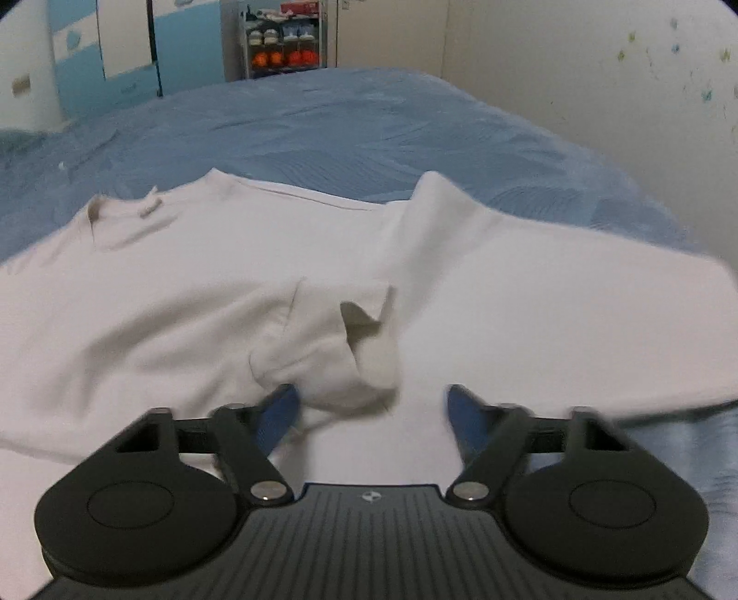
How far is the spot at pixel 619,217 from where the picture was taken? Roughly 23.5 cm.
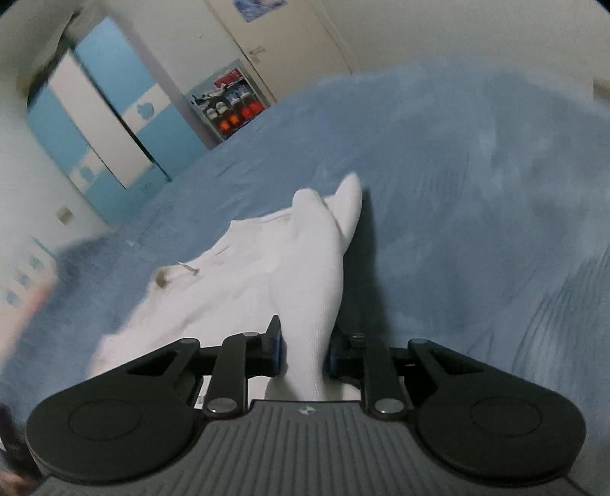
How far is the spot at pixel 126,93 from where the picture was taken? Roughly 152.3 cm.
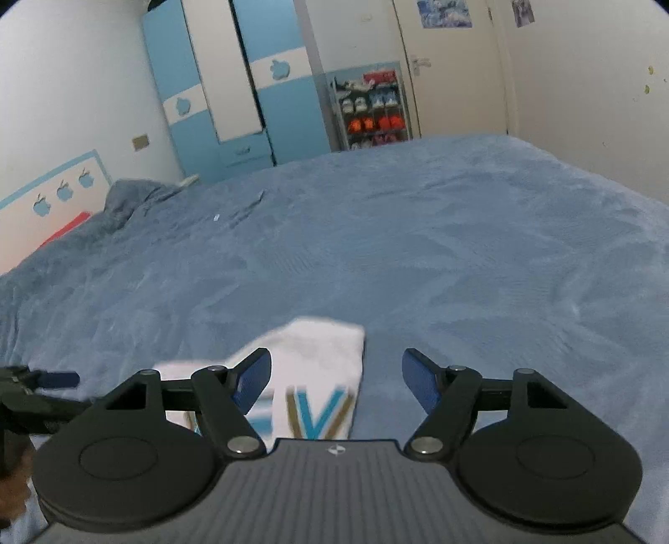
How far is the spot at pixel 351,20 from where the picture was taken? Roughly 170.9 cm.
